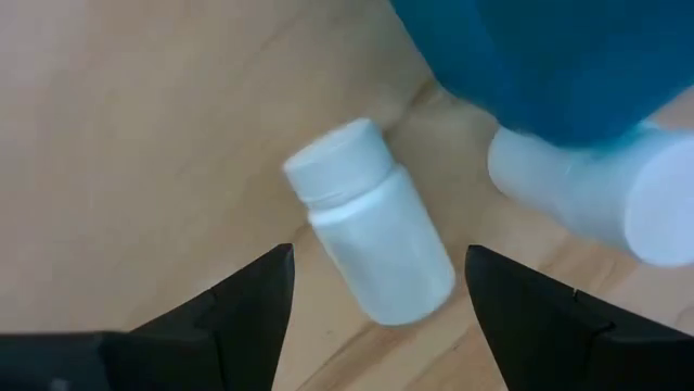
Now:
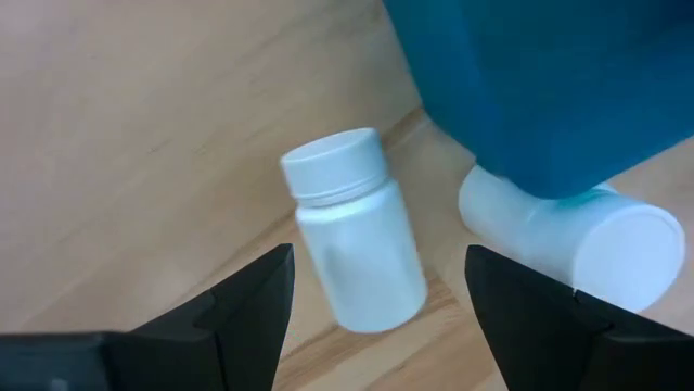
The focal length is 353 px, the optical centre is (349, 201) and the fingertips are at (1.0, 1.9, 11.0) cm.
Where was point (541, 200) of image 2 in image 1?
[572, 151]
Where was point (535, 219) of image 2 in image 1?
[572, 174]
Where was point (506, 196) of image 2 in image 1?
[537, 153]
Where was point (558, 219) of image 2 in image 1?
[600, 170]
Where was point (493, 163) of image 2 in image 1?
[516, 120]
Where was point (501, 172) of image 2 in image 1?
[525, 128]
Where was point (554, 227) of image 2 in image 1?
[596, 179]
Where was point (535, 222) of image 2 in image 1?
[572, 176]
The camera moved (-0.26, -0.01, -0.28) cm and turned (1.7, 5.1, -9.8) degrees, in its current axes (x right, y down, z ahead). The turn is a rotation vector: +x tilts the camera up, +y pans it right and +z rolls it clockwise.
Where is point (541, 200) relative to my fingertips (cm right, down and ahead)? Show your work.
Same point in image 1: (572, 151)
Lens distortion: small
With the camera's turn undone = (572, 151) rotated by (-1.7, -5.1, 9.8) degrees = (534, 198)
Disparity in x = 534 − 541 = -7 px, too small to triangulate
Depth ≈ 10.9 cm
Right of the camera = (x − centre x) × depth / focal length = (541 − 349) × 10.9 / 353 = 5.9 cm
Down from the camera = (y − centre y) × depth / focal length = (200 − 201) × 10.9 / 353 = 0.0 cm
From the fingertips = (right, down, depth) − fingertips = (5.9, 0.0, 10.9) − (1.0, 1.9, 11.0) = (4.9, -1.9, -0.1) cm
Between the fingers? no
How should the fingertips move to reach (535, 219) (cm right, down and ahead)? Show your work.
Same point in image 1: (572, 174)
Lens distortion: small
With the camera's turn undone = (572, 174) rotated by (-1.7, -5.1, 9.8) degrees = (531, 219)
Disparity in x = 531 − 535 = -4 px, too small to triangulate
Depth ≈ 10.8 cm
Right of the camera = (x − centre x) × depth / focal length = (535 − 349) × 10.8 / 353 = 5.7 cm
Down from the camera = (y − centre y) × depth / focal length = (219 − 201) × 10.8 / 353 = 0.6 cm
From the fingertips = (right, down, depth) − fingertips = (5.7, 0.6, 10.8) − (1.0, 1.9, 11.0) = (4.7, -1.3, -0.2) cm
Between the fingers? maybe
